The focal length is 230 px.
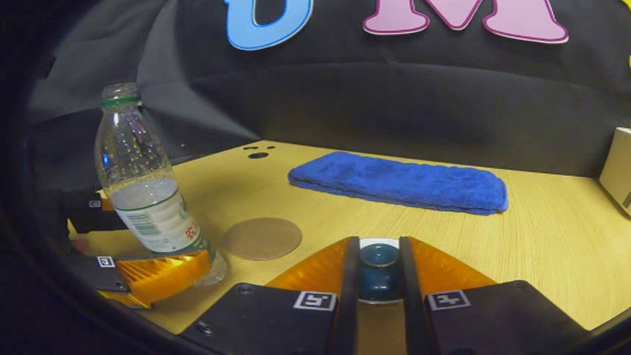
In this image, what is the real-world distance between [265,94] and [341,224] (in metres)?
0.470

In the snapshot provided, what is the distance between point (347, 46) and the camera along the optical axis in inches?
14.83

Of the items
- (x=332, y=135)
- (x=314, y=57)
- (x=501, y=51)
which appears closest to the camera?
(x=501, y=51)

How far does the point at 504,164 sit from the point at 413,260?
42.0cm

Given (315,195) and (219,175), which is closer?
(315,195)

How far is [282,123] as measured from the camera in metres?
0.611

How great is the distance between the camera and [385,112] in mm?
430

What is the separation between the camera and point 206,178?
0.478 meters

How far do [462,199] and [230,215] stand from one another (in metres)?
0.339

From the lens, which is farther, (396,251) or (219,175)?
(219,175)

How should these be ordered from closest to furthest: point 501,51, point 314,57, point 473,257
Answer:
point 473,257 → point 501,51 → point 314,57

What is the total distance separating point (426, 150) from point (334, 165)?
19.9 cm

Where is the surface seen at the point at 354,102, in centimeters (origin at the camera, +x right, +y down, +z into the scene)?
(7.7, -17.9, 45.5)

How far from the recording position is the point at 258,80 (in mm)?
554

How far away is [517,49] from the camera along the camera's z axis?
0.645 feet

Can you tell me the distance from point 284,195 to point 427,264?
296 millimetres

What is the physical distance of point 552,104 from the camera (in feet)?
0.685

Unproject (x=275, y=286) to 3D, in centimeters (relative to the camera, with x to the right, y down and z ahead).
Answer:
(-2.2, 5.5, 8.9)

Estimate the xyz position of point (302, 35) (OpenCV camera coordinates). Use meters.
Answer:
(-0.055, -0.351, 0.408)

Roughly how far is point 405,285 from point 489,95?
0.402 meters

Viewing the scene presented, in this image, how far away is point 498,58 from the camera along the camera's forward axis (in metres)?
0.234

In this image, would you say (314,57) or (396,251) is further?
(314,57)

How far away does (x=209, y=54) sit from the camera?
0.530 meters
